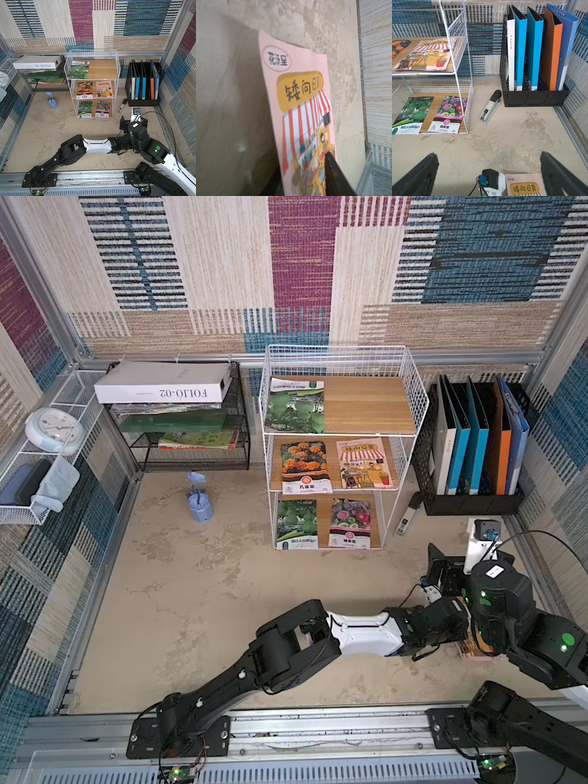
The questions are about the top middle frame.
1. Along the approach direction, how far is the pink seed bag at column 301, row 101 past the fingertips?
Around 10 millimetres forward.
